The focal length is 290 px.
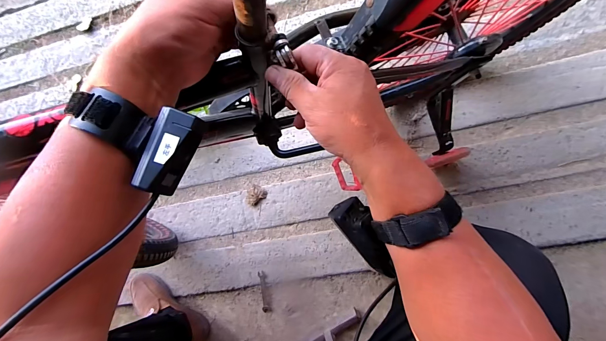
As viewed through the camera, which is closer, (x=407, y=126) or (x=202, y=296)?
(x=407, y=126)

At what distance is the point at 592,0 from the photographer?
67.7cm

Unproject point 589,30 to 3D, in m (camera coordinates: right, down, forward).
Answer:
(0.670, -0.329, 0.684)

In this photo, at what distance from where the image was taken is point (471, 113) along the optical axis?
2.345 feet

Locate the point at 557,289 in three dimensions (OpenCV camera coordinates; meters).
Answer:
(0.241, 0.112, 0.276)

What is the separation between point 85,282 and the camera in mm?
219

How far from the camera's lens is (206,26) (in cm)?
24.3

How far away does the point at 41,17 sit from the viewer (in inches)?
38.04

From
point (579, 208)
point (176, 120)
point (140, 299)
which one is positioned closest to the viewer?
point (176, 120)

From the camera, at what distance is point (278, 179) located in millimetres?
819

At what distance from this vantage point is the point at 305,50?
10.45 inches

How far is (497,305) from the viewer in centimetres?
20.5

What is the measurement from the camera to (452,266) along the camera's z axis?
0.704 ft

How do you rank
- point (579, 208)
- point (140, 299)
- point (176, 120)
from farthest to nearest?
point (140, 299) > point (579, 208) > point (176, 120)

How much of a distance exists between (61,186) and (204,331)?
77.0cm

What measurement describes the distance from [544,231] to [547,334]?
0.60 m

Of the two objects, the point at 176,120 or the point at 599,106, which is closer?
the point at 176,120

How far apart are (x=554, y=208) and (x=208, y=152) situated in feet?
2.91

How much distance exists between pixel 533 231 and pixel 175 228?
0.93 metres

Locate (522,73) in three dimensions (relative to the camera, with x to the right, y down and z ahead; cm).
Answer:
(52.2, -23.1, 69.5)

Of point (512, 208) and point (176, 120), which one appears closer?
point (176, 120)

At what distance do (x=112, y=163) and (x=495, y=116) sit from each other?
79.0cm

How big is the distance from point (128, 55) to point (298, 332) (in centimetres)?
75.9
